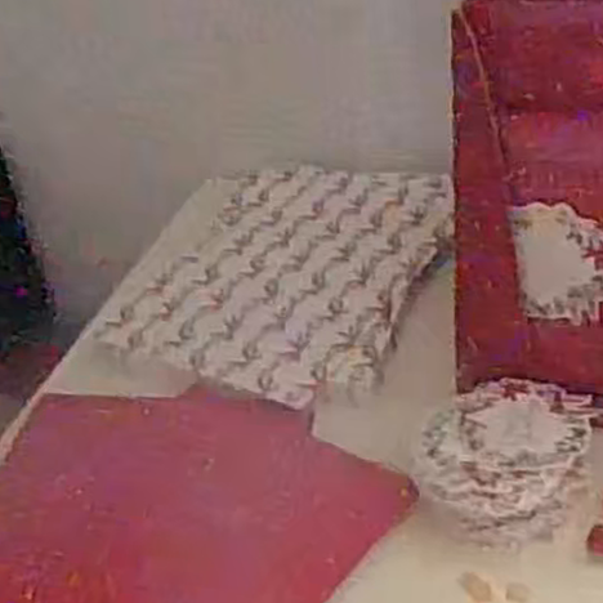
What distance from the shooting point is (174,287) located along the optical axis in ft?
2.226

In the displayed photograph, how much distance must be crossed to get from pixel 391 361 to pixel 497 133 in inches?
7.35

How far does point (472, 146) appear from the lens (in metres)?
0.475

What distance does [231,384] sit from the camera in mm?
583

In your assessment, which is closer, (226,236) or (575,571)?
(575,571)

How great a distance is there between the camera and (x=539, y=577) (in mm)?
469

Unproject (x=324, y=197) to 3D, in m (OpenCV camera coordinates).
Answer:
(0.018, -0.083, 0.764)

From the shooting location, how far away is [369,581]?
0.470 meters

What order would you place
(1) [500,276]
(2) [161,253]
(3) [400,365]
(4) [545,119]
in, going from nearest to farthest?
(4) [545,119]
(1) [500,276]
(3) [400,365]
(2) [161,253]

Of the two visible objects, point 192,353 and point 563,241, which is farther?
point 192,353

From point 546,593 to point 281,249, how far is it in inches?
13.12

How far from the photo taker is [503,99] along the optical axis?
0.460 m

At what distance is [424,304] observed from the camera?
64.4cm

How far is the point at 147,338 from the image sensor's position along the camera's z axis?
635 mm

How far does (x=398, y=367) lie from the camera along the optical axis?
60.1 cm

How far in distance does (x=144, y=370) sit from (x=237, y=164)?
0.266 meters

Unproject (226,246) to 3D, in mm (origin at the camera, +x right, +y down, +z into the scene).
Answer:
(-57, -42, 720)

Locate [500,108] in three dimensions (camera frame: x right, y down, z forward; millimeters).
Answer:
(96, -93, 462)

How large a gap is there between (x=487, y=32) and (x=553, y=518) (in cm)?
24.5

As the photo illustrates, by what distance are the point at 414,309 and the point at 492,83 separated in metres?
0.214

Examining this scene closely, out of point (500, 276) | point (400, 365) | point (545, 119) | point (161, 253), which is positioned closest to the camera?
point (545, 119)

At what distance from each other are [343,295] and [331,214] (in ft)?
0.362

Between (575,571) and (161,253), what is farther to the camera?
(161,253)
